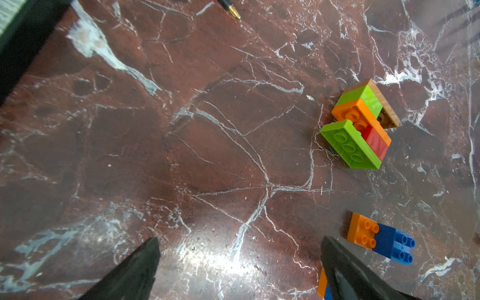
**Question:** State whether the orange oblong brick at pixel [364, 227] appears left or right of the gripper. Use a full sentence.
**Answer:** Relative to my fingers, the orange oblong brick at pixel [364, 227] is on my right.

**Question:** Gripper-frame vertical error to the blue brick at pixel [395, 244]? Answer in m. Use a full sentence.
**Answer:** The TCP, moving up or down in the gripper frame to center on the blue brick at pixel [395, 244], needs to go 0.085 metres down.

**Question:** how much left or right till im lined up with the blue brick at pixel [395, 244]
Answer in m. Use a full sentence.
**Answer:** The horizontal offset in the image from the tool tip to the blue brick at pixel [395, 244] is 0.175 metres right.

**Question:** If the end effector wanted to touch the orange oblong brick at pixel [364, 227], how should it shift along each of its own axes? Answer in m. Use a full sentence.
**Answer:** Using the gripper's own axes, the move from the fingertips to the orange oblong brick at pixel [364, 227] is 0.144 metres right, 0.075 metres down and 0.072 metres forward.

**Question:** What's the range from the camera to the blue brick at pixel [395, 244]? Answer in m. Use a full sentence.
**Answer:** The depth of the blue brick at pixel [395, 244] is 0.188 metres.

